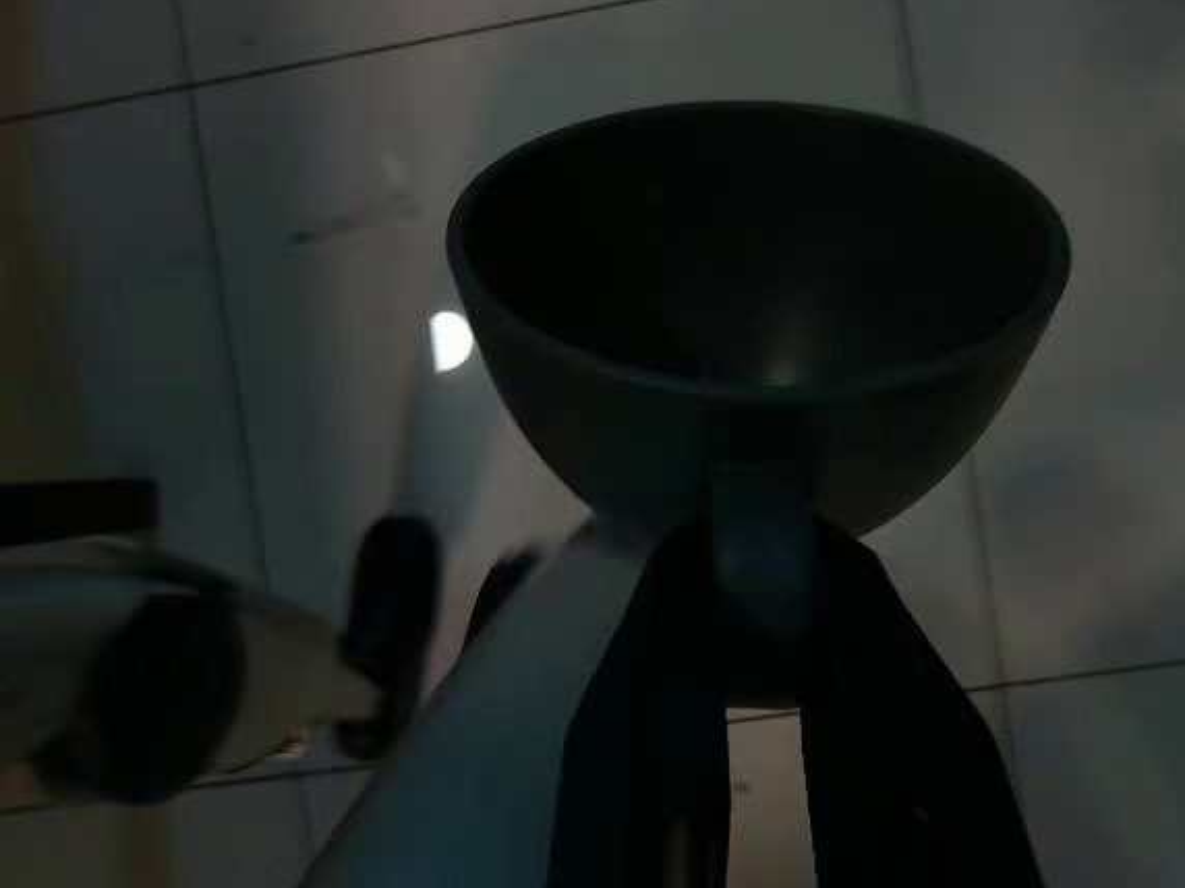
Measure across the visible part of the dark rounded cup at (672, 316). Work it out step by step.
Physical size: about 7.5 cm
Opposite edges: (468, 315), (1044, 320)
Size in the image = sqrt((1044 - 468)^2 + (320 - 315)^2) = 576 px
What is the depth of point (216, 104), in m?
0.690
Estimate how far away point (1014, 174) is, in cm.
13.5
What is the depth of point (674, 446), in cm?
10.2
